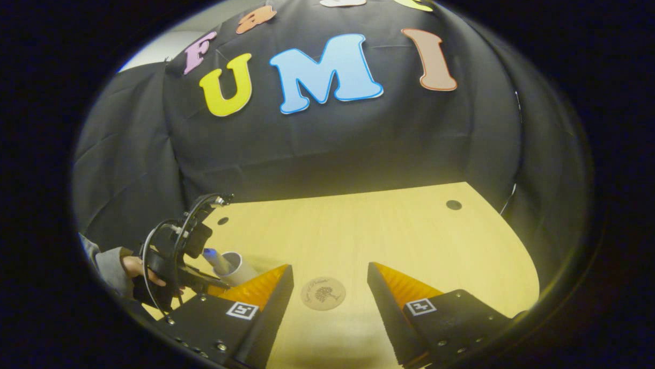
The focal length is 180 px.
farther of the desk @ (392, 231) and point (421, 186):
Point (421, 186).
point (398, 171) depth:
56 cm.
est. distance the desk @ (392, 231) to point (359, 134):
35 cm.
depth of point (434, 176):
54 cm.
